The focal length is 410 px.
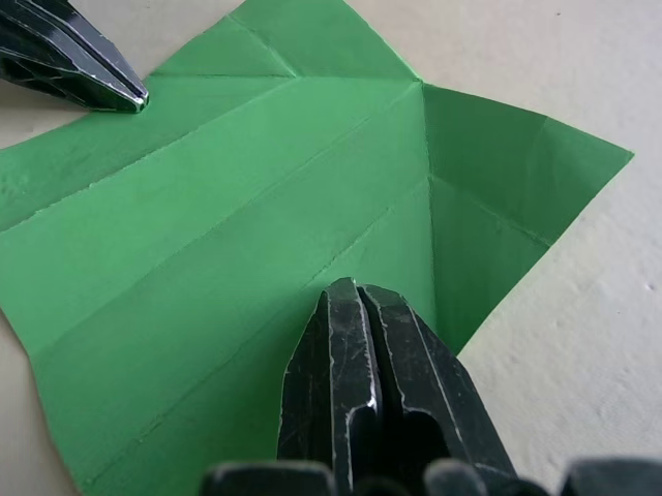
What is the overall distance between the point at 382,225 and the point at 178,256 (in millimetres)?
57

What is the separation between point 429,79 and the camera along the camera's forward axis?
0.436 ft

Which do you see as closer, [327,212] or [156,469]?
[156,469]

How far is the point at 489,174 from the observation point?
0.12 m

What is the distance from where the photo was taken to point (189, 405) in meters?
0.09

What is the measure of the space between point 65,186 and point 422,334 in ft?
0.37

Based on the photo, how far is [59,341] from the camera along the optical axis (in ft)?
0.32

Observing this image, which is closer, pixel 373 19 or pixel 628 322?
pixel 628 322

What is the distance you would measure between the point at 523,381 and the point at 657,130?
0.09m

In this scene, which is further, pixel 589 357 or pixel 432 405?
pixel 589 357

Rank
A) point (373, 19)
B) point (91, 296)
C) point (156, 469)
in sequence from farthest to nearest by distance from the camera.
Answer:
point (373, 19) → point (91, 296) → point (156, 469)

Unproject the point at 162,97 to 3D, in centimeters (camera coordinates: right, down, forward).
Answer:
(-5.8, -5.2, 13.9)

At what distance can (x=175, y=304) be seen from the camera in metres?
0.10

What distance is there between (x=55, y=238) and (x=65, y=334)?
29 millimetres

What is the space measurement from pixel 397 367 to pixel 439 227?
2.36 inches

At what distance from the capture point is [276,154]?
0.12 metres

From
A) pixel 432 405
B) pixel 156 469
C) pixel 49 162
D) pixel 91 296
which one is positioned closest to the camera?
pixel 432 405

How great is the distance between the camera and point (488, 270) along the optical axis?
0.342 feet

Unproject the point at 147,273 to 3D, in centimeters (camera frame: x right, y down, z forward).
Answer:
(-4.8, 0.7, 10.6)

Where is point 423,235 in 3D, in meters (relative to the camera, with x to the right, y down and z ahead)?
(0.026, -0.003, 0.113)

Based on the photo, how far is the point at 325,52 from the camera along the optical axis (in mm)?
144

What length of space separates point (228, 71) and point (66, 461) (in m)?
0.12

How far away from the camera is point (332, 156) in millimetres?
125
